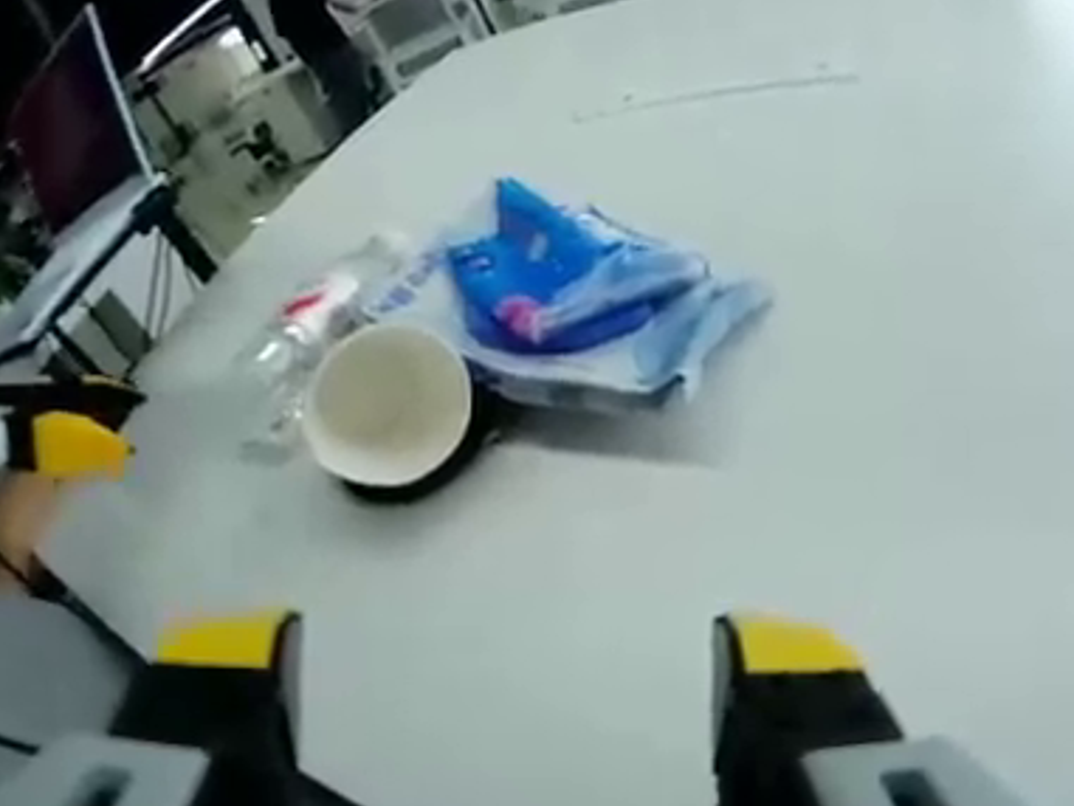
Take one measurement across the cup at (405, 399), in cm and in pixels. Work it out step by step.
True size ≈ 7.9 cm
Edges: (329, 476), (455, 350)
Size in the image = √((455 − 329)² + (476 − 350)²) = 178 px
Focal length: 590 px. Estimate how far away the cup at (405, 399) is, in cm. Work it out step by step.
Distance = focal length × true size ÷ size in the image = 590 × 7.9 ÷ 178 = 26.2 cm
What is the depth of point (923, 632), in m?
0.141
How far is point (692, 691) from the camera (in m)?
0.166
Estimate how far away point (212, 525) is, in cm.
33.4
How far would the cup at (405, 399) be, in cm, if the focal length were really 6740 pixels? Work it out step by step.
Distance = focal length × true size ÷ size in the image = 6740 × 7.9 ÷ 178 = 299.1 cm
